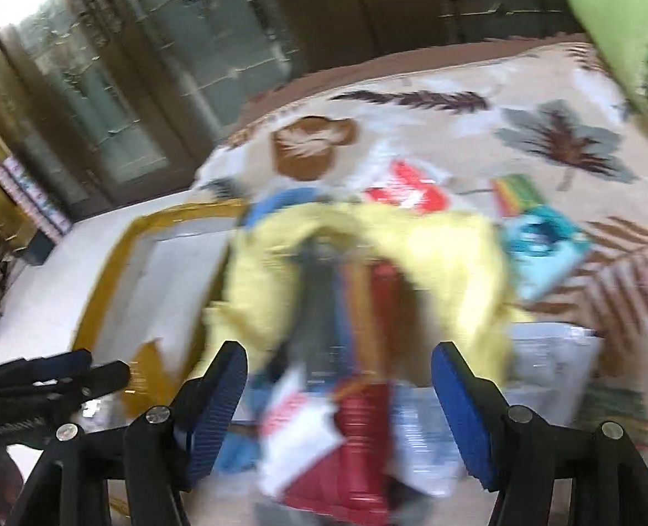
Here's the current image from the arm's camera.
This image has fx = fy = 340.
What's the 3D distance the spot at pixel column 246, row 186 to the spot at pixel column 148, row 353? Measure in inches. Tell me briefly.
About 8.9 in, straight-line.
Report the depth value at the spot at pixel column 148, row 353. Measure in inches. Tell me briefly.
9.8 in, roughly.
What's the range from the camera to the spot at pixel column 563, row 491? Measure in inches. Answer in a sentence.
I'd estimate 4.8 in.
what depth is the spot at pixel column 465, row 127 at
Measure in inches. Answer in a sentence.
The depth is 12.8 in.
